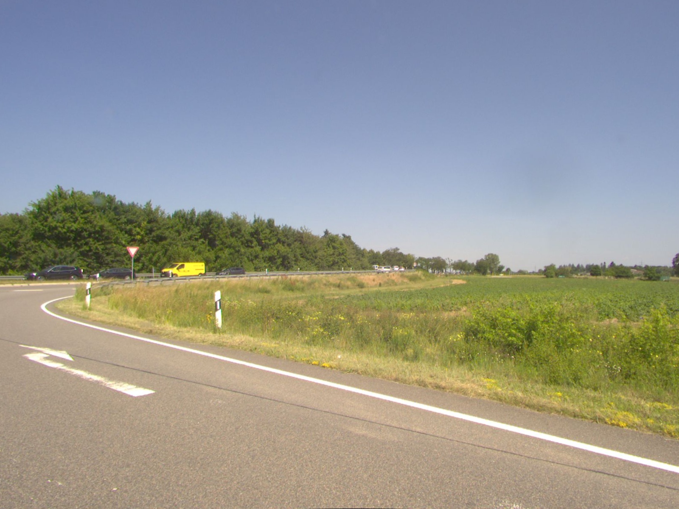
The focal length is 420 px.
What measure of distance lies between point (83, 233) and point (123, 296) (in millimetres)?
36558

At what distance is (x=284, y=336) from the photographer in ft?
35.4

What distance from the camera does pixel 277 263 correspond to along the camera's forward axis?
74.7m

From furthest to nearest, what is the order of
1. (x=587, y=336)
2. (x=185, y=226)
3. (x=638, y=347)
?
(x=185, y=226) > (x=587, y=336) > (x=638, y=347)

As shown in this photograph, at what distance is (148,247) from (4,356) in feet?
168

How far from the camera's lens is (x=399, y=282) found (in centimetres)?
7902

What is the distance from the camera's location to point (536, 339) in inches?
315

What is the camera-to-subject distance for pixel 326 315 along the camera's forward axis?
11.6m

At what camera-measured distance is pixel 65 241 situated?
48.2 m

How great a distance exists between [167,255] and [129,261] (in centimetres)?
543

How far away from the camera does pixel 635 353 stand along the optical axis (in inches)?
284

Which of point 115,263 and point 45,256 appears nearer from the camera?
point 45,256

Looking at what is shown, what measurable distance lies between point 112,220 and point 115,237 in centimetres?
246

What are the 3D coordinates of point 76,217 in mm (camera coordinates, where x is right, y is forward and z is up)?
(-30178, 49245, 4071)

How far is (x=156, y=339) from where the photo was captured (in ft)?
30.4

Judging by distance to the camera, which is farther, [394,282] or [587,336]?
[394,282]

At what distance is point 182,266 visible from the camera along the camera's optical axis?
50643 millimetres

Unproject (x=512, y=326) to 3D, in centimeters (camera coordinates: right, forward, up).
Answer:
(352, 831, -142)

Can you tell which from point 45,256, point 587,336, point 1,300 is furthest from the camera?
point 45,256

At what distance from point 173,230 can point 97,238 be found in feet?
39.1

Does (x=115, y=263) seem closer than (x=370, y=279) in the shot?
Yes

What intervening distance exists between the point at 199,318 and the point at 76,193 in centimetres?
4698

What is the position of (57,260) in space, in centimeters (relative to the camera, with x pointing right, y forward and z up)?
(-3107, 4730, -62)
